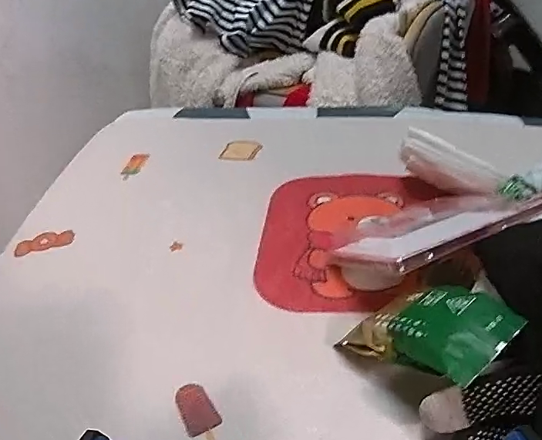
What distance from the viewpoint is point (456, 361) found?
197 mm

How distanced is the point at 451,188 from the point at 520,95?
88.7 centimetres

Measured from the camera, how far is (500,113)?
1119 millimetres

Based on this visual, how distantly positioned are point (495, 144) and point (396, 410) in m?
0.370

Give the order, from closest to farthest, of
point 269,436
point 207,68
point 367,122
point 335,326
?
point 269,436 < point 335,326 < point 367,122 < point 207,68

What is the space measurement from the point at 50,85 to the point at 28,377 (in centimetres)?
81.5

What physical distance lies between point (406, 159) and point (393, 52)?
34.9cm

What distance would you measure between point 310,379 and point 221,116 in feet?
1.370

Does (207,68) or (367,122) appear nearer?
(367,122)

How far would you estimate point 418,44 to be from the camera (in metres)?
0.676

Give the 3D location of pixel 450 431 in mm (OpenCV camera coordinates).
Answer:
(86, 100, 200)

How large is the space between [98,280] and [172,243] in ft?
0.223

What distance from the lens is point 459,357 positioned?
19.7 centimetres

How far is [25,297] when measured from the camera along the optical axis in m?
0.349

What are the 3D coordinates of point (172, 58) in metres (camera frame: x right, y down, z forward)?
(-0.202, -0.332, 0.920)

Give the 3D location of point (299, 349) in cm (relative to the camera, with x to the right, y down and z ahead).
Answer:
(1.7, 7.9, 28.2)

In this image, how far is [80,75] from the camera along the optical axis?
0.956 m

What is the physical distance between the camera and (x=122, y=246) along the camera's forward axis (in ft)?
1.274

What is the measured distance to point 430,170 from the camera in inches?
15.25

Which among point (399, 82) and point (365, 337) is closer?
point (365, 337)

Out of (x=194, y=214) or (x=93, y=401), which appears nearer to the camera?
(x=93, y=401)

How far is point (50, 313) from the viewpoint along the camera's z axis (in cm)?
33.1

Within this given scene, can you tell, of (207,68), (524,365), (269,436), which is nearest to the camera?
(524,365)
